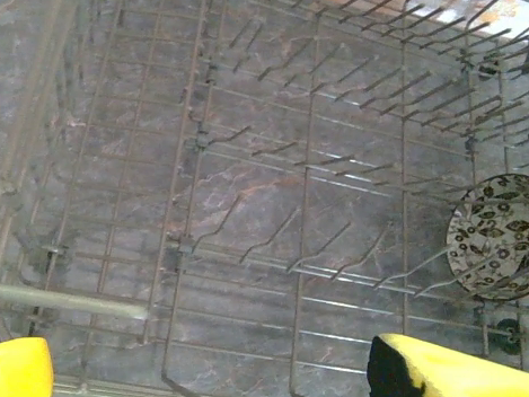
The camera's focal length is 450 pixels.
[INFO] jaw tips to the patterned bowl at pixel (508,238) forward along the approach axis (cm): 30.3
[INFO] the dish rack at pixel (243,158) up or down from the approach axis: down
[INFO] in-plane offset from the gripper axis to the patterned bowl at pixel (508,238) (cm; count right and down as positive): [+29.2, +15.5]
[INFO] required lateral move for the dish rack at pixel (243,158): right
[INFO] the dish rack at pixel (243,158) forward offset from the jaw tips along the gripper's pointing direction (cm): 35.6
